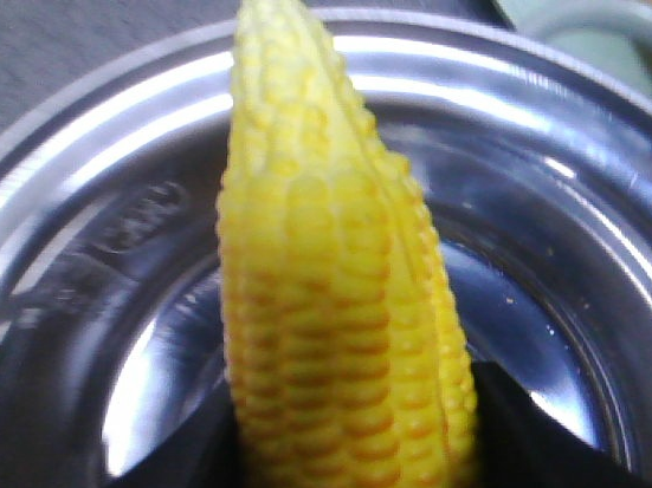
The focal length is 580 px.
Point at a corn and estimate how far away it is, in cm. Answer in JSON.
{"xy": [349, 378], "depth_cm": 8.4}
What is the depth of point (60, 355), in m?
0.164
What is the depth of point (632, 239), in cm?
16.5
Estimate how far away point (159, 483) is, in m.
0.078
